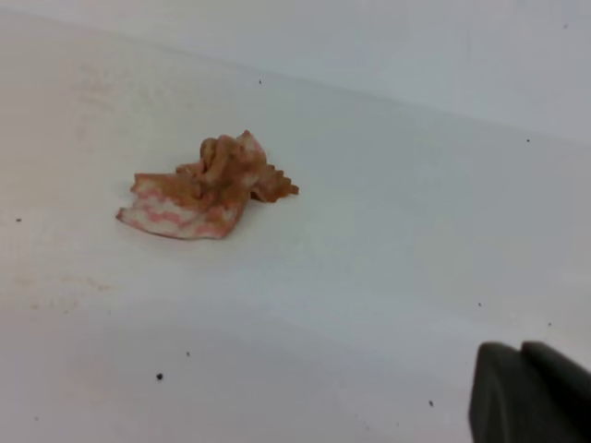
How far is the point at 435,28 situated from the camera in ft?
1.816

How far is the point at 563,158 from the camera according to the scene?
559mm

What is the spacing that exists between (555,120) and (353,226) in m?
0.311

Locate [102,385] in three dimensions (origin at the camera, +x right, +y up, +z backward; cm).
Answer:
(-8.8, -7.1, -27.4)

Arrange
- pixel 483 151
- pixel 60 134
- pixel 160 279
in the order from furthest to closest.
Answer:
pixel 483 151, pixel 60 134, pixel 160 279

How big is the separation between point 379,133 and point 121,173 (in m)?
0.251

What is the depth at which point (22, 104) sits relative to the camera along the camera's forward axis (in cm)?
45.5

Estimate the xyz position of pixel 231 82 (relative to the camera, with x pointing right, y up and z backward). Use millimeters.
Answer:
(-54, 156, -566)

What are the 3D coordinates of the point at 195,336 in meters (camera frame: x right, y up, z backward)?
(-0.049, -0.054, -0.307)

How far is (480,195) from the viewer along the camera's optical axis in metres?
0.476

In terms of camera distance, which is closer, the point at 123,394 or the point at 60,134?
the point at 123,394

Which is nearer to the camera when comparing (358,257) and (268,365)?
(268,365)

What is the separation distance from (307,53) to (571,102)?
10.75 inches

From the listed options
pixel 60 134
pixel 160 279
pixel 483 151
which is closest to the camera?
pixel 160 279

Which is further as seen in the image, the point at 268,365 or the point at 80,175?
the point at 80,175

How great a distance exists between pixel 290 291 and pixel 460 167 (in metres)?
0.244

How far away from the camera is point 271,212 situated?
40.7cm

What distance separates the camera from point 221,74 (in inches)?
22.68

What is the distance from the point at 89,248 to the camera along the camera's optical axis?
0.344 metres

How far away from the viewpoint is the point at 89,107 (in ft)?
1.548

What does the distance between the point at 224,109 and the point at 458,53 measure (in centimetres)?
24.2

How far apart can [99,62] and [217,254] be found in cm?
28.6

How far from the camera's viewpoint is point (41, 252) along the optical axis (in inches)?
13.15
